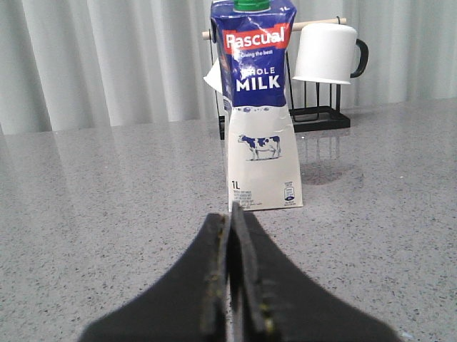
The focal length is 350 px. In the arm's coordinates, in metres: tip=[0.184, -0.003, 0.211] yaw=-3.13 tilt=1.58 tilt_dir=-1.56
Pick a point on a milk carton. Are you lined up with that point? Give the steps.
Milk carton: pixel (258, 107)
Going straight down, the gripper lands: below the image
Offset right in the image ≈ 0.028 m
Offset up in the image ≈ 0.203 m
Image right, in the arm's axes = (cos(yaw), sin(yaw)) = (cos(-3.13), sin(-3.13)) = (-1.000, -0.012)
Image up, in the arm's axes = (-sin(yaw), cos(yaw)) = (0.012, -1.000)
Move = offset right × image right + offset up × image up = 0.028 × (-1.000, -0.012) + 0.203 × (0.012, -1.000) = (-0.026, -0.203) m
New position = tip + move = (0.184, -0.003) + (-0.026, -0.203) = (0.158, -0.206) m
Length of the move = √((-0.026)² + (-0.203)²) = 0.205 m
Lined up (within 0.02 m)? 0.205 ≥ 0.02, so no
